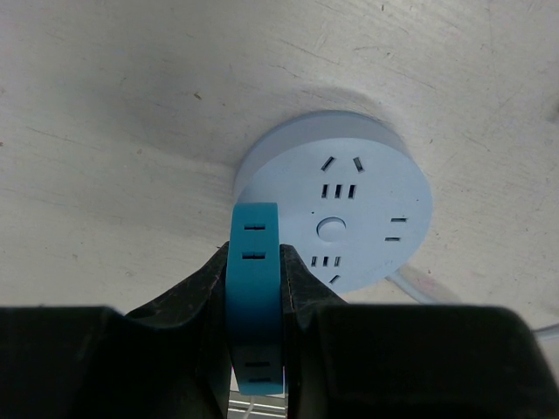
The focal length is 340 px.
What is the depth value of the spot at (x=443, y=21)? About 0.144 m.
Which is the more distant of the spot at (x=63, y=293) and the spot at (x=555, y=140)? The spot at (x=63, y=293).
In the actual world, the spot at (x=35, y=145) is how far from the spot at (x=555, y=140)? About 0.269 m.
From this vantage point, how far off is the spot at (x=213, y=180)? About 0.187 m.
